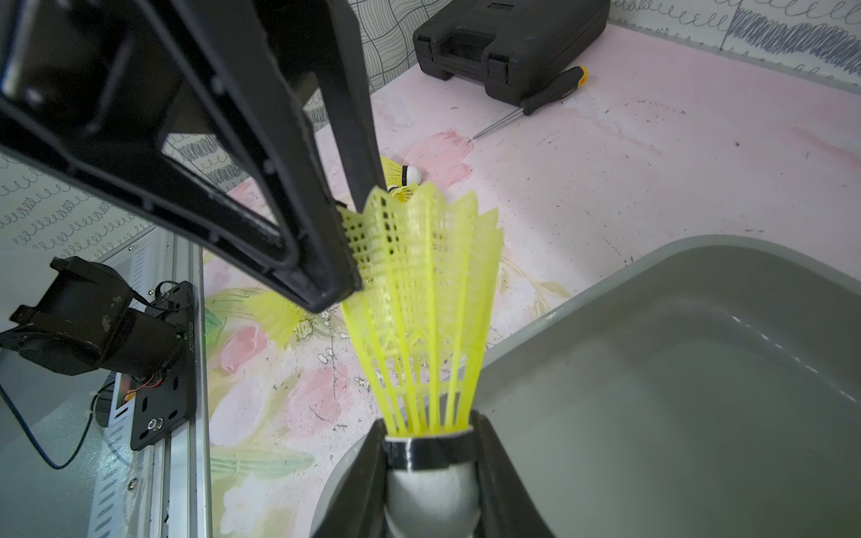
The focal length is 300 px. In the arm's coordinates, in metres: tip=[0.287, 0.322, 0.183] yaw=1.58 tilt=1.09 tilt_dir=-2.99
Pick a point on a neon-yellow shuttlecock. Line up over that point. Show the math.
Neon-yellow shuttlecock: pixel (399, 344)
Going straight down, the gripper lands at: (428, 434)
Error right in the picture ~ 0.000 m
Error up in the picture ~ 0.015 m
Picture right, in the arm's axes = (cos(yaw), sin(yaw)) = (cos(1.58), sin(1.58)) = (-0.009, 1.000)
Picture up, in the arm's axes = (-sin(yaw), cos(yaw)) = (-1.000, -0.009)
Move = error right * picture right + error up * picture up = 0.000 * (-0.009, 1.000) + 0.015 * (-1.000, -0.009) = (-0.015, 0.000) m
Target = tip + move = (0.287, 0.322) + (-0.015, 0.000) = (0.272, 0.322) m
Distance to move = sqrt((-0.015)**2 + 0.000**2) = 0.015 m
Already lined up (within 0.02 m)? 0.015 < 0.02, so yes
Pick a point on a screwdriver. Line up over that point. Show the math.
Screwdriver: pixel (569, 79)
Going straight down, the gripper lands at: (428, 434)
Error right in the picture ~ 0.152 m
Error up in the picture ~ 0.386 m
Picture right, in the arm's axes = (cos(yaw), sin(yaw)) = (cos(1.58), sin(1.58)) = (-0.009, 1.000)
Picture up, in the arm's axes = (-sin(yaw), cos(yaw)) = (-1.000, -0.009)
Move = error right * picture right + error up * picture up = 0.152 * (-0.009, 1.000) + 0.386 * (-1.000, -0.009) = (-0.387, 0.149) m
Target = tip + move = (0.287, 0.322) + (-0.387, 0.149) = (-0.100, 0.471) m
Distance to move = sqrt((-0.387)**2 + 0.149**2) = 0.415 m
Already lined up (within 0.02 m)? 0.415 >= 0.02, so no
